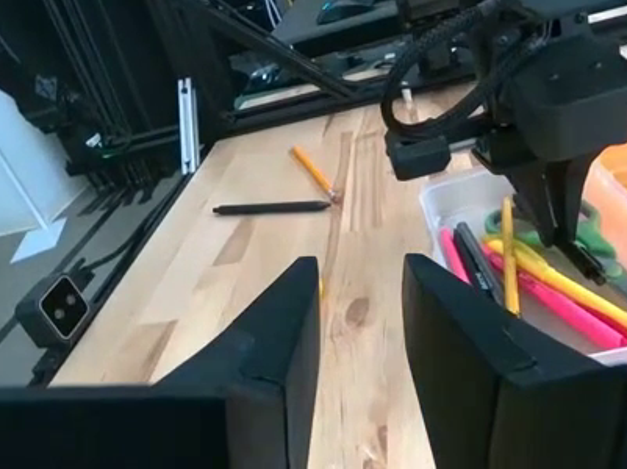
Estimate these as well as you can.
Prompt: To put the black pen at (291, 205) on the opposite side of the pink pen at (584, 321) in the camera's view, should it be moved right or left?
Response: right

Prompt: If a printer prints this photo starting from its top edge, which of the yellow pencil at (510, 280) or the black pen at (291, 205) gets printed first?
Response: the black pen

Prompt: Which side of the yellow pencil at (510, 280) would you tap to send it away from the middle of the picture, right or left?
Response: left

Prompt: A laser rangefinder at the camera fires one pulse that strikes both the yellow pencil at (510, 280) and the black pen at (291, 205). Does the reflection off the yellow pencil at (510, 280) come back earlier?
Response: yes

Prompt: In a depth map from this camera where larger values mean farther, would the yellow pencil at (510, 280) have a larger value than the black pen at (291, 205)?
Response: no

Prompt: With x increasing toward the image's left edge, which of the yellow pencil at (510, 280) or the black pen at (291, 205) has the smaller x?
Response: the yellow pencil

